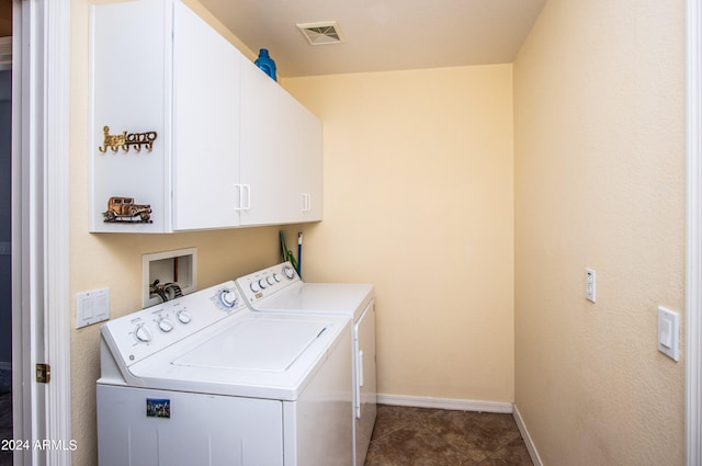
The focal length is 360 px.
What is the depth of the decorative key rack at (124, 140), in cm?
123.3
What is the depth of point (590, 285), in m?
1.406
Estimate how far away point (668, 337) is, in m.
0.942
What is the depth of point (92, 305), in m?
1.268
